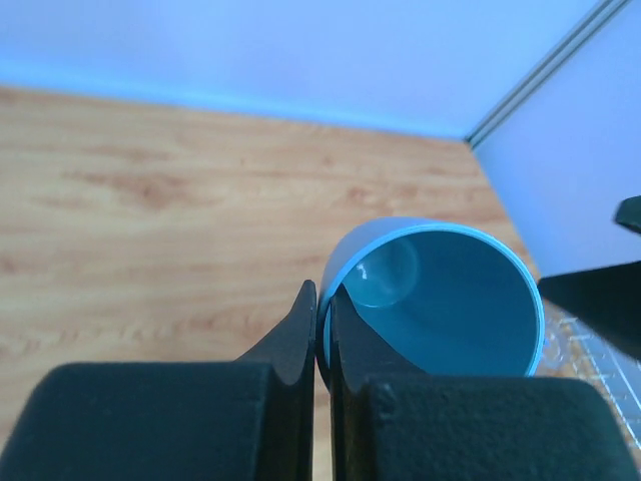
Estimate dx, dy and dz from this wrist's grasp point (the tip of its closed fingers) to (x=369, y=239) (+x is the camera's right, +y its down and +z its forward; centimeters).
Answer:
(1.5, -2.2, -2.2)

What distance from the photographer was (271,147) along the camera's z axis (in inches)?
23.85

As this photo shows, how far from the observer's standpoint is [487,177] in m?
0.848

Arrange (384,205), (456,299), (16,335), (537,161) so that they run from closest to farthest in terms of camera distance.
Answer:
(456,299)
(16,335)
(384,205)
(537,161)

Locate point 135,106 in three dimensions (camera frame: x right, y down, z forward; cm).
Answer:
(-26.2, -18.7, 53.0)

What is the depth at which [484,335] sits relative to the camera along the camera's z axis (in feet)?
0.508

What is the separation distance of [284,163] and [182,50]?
20.6 centimetres

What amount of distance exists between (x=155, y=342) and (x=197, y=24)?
398 mm

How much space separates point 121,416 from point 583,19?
2.987 feet

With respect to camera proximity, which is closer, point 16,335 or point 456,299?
point 456,299

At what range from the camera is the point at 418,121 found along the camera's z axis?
0.810 metres

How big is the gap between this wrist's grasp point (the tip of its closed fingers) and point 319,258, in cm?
38.9

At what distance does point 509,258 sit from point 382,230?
0.044 meters

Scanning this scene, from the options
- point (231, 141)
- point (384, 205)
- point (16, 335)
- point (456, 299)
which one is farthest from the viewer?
point (384, 205)

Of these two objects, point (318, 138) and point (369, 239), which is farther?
point (318, 138)

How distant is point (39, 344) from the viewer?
0.349m

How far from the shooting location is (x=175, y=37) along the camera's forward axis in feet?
1.668

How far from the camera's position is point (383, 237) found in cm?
12.3

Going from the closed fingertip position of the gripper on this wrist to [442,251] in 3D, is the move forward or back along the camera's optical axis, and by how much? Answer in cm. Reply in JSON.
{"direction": "forward", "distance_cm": 2.4}

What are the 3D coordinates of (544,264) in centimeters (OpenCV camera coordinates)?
(44.7, 4.2, 79.9)

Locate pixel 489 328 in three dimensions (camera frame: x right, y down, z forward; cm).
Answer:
(6.4, 3.3, 15.3)

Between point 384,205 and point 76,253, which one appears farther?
point 384,205

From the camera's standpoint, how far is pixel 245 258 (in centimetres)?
48.8

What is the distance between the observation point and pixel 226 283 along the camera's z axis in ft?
1.507

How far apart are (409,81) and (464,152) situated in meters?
0.239

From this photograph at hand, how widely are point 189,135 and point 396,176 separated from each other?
1.172 feet

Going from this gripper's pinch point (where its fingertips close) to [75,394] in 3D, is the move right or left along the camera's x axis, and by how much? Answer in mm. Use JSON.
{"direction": "left", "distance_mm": 20}
